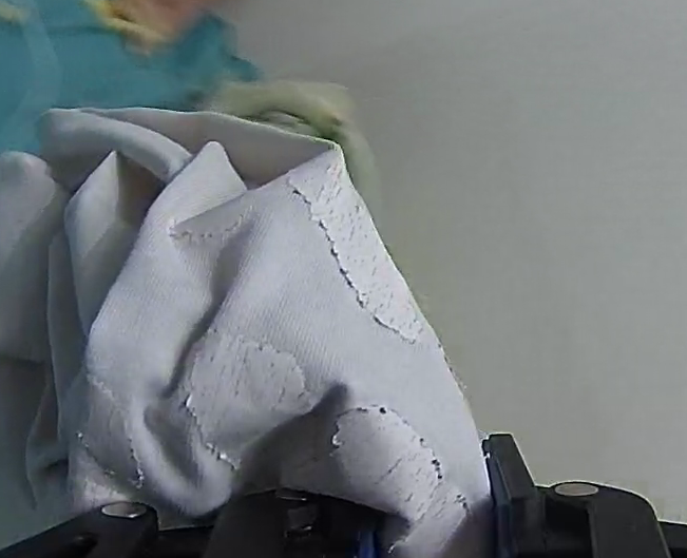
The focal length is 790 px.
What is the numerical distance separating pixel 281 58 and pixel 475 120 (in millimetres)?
418

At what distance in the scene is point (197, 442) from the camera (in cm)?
11.5

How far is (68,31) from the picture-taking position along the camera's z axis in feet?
2.39

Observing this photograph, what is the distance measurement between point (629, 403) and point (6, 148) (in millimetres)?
674

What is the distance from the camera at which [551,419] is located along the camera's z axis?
844 mm

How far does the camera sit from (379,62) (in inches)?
55.49

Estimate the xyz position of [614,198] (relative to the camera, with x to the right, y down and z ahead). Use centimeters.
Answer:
(35.9, -10.7, 100.3)

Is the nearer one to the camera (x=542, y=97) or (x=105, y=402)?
(x=105, y=402)

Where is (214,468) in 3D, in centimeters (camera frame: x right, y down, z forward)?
(-2.0, 2.8, 11.5)

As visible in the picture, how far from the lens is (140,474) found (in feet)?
0.38

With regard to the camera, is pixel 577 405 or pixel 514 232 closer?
pixel 577 405

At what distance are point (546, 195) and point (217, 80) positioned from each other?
0.47m

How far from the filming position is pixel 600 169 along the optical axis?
1.04 metres

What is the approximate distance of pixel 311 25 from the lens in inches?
54.13

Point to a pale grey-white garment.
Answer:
(241, 315)

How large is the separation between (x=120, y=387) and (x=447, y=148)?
1120 millimetres

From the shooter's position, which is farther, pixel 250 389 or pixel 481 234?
pixel 481 234

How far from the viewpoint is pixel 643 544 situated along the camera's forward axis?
0.09 metres
